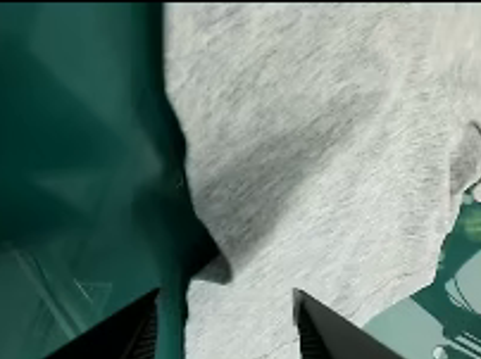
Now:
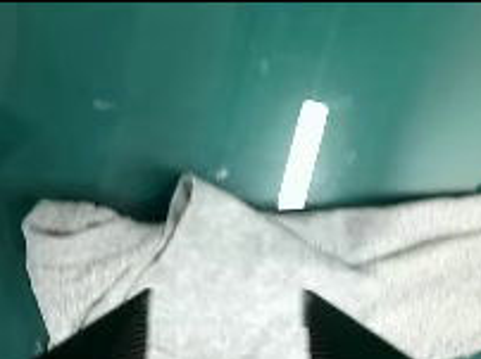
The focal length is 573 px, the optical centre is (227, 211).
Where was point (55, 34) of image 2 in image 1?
out of view
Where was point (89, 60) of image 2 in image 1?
out of view
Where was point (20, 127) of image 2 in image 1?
out of view
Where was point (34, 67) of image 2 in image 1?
out of view
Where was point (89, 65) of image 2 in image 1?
out of view
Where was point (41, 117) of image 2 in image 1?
out of view
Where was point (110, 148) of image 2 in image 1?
out of view
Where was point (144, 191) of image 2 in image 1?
out of view
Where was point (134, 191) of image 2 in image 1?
out of view
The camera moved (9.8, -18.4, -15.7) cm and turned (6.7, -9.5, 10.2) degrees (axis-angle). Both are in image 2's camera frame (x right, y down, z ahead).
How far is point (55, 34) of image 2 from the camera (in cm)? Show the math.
Same point in image 1: out of view, so can't triangulate
Depth ≈ 24.5 cm
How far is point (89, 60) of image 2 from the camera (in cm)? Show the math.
Same point in image 1: out of view, so can't triangulate
Depth ≈ 25.5 cm
